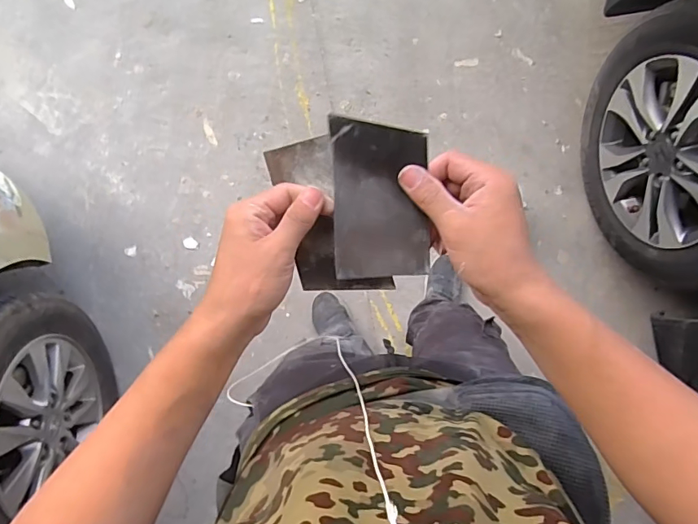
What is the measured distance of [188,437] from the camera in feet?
1.19

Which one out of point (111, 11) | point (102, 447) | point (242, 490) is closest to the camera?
point (102, 447)

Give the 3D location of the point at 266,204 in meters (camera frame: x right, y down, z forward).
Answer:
(-0.064, -0.044, 0.366)

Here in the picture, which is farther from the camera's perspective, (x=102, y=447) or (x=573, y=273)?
(x=573, y=273)

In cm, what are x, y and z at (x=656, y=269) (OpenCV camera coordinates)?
(75.1, 1.9, 115.8)

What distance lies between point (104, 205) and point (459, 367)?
3.724 feet

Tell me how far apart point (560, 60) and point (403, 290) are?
83.8cm

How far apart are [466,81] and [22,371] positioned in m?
1.34

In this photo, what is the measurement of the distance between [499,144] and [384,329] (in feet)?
2.12

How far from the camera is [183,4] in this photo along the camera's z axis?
1.35 metres

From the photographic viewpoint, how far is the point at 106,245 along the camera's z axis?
4.353 ft

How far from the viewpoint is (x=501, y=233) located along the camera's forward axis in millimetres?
330

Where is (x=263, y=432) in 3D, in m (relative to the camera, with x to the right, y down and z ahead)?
(-0.091, 0.180, 0.500)

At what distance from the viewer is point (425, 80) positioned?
139.5cm

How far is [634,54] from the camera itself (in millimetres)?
1121

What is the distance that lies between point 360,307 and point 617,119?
0.84 meters

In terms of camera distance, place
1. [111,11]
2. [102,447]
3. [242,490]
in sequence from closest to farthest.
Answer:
[102,447], [242,490], [111,11]

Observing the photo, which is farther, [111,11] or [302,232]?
[111,11]

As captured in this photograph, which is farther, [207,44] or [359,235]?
[207,44]

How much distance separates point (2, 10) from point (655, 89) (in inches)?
68.04

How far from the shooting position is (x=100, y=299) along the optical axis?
133.0 centimetres

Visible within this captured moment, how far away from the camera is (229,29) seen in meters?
1.36

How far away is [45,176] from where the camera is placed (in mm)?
1316
